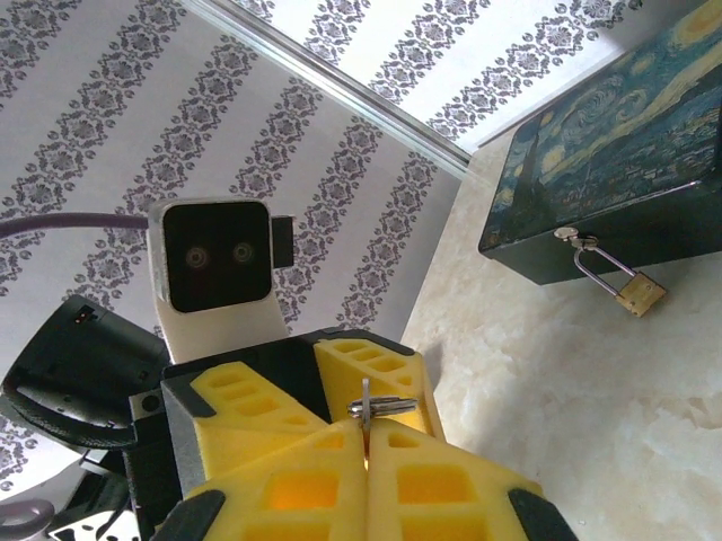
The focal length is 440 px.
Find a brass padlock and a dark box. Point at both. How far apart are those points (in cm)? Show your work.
Brass padlock: at (643, 292), depth: about 35.4 cm
Dark box: at (617, 162), depth: about 34.8 cm
Gap across the image: about 10.7 cm
Depth gap = 35.4 - 34.8 = 0.6 cm
Distance = sqrt(gap across the image^2 + depth gap^2) = sqrt(10.7^2 + 0.6^2) = 10.7 cm
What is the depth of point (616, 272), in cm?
41.0
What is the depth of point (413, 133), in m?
0.891
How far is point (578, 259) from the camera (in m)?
0.386
